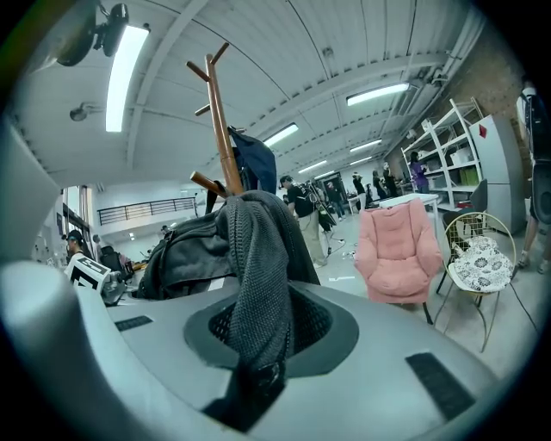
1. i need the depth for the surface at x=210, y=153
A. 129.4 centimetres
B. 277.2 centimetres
B. 277.2 centimetres
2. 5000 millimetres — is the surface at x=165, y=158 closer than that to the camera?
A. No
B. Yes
B. Yes
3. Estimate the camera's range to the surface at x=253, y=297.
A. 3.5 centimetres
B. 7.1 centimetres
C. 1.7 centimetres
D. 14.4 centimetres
B. 7.1 centimetres
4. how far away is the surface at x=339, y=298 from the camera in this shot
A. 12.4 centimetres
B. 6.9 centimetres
B. 6.9 centimetres
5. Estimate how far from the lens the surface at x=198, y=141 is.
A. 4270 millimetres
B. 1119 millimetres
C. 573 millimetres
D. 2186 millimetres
D. 2186 millimetres
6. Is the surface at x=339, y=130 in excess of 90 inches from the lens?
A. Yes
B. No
A. Yes
